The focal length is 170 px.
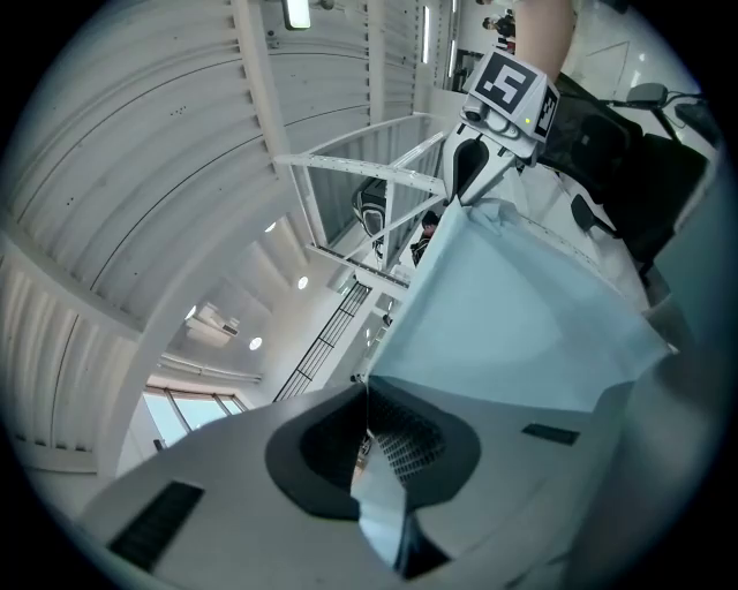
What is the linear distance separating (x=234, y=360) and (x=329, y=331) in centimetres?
333.9

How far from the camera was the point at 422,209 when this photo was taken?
53.4 centimetres

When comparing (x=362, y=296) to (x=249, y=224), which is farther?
(x=362, y=296)

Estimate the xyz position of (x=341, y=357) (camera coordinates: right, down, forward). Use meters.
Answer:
(-0.909, 2.317, 5.804)

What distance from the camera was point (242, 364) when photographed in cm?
483.0

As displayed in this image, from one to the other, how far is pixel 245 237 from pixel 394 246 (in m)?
1.263

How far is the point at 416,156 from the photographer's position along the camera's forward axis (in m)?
0.576

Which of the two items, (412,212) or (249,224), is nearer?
(412,212)

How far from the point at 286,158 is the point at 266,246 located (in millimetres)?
4614

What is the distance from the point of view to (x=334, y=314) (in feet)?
21.254

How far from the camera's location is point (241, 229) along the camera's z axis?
4.034 feet

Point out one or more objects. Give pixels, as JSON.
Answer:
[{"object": "cloth", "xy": [519, 323]}]

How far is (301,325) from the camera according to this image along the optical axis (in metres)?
6.114

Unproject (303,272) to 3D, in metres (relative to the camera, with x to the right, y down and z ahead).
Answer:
(-2.426, -0.717, 6.345)

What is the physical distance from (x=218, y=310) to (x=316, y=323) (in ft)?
10.678

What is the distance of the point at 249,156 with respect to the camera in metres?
1.134

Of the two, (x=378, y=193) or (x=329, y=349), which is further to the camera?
(x=329, y=349)

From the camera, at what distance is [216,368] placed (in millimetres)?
3639
